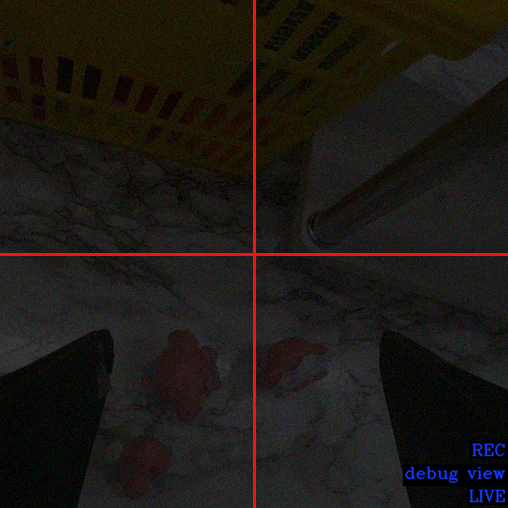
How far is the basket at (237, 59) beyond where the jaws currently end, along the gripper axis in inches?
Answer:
6.7
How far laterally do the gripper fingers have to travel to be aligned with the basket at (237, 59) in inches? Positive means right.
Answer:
-0.3
